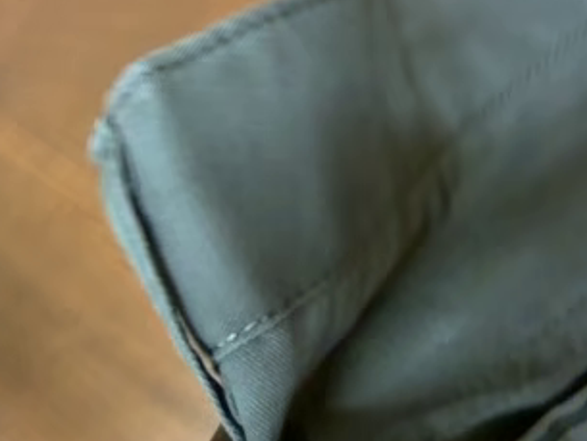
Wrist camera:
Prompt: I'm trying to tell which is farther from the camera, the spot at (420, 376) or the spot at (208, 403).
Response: the spot at (208, 403)

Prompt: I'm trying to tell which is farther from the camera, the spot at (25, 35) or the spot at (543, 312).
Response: the spot at (25, 35)

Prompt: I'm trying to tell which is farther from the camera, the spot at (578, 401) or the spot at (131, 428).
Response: the spot at (131, 428)

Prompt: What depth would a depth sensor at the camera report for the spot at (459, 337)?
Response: around 21.9 cm

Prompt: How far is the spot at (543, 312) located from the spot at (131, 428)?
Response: around 19.6 cm

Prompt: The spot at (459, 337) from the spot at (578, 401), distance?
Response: around 4.2 cm

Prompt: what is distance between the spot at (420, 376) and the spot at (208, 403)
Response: around 10.4 cm

